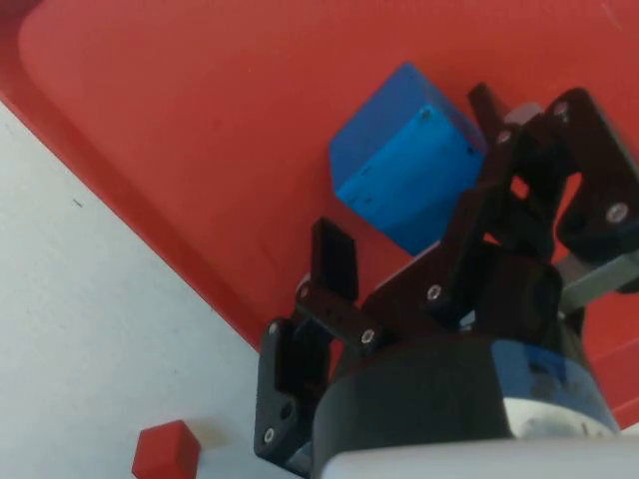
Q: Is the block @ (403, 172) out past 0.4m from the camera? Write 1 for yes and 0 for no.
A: 0
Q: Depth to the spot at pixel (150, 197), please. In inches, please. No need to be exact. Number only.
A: 11
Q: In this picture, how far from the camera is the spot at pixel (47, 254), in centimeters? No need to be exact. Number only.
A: 31
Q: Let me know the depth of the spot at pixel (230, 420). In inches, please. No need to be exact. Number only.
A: 15
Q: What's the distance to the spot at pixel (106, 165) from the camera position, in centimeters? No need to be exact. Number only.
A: 27
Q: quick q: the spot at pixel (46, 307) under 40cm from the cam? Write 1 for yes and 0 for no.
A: 1
